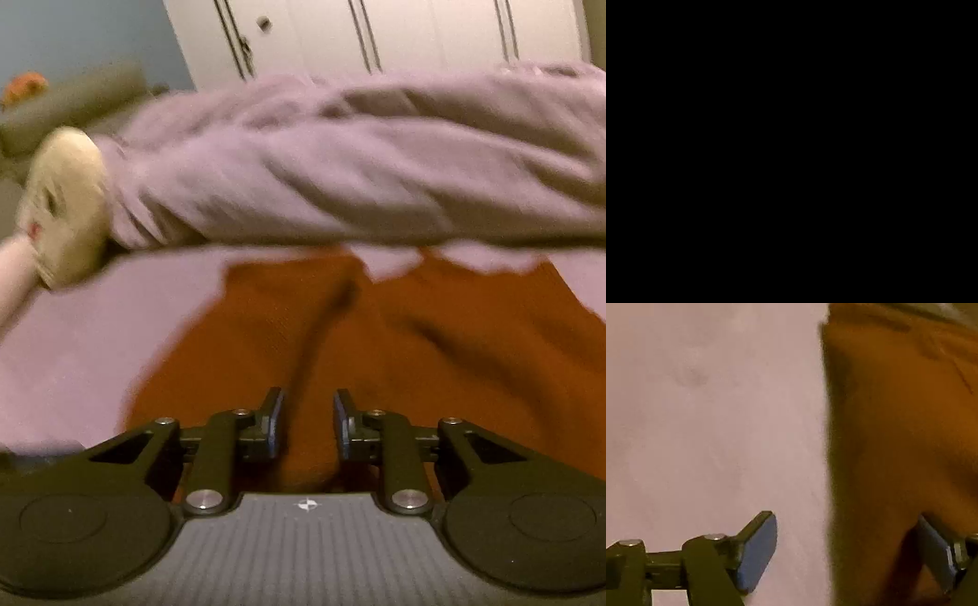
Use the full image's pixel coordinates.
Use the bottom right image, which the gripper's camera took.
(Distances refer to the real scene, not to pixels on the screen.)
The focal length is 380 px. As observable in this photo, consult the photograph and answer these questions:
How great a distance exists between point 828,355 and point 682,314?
137mm

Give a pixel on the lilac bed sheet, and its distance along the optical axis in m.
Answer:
(611, 394), 0.253 m

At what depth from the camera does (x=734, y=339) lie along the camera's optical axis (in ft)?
1.016

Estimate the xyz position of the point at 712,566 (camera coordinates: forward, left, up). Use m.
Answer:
(0.089, 0.020, -0.027)

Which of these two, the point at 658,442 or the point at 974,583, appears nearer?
the point at 974,583

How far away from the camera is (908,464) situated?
167mm

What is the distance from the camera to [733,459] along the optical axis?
238 mm

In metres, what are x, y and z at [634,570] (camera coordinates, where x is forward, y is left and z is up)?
(0.084, 0.038, -0.028)

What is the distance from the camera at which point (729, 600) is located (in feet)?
0.246

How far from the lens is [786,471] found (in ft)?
0.786

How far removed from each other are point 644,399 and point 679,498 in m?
0.083

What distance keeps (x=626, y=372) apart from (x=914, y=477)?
0.220m

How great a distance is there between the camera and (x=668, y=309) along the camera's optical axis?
322mm

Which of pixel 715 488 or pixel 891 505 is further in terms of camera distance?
pixel 715 488

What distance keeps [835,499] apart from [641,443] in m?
0.127

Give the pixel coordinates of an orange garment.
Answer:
(972, 437)

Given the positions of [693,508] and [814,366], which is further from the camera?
[814,366]

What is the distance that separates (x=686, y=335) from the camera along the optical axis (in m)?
0.303

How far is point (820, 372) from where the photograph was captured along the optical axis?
30.0cm
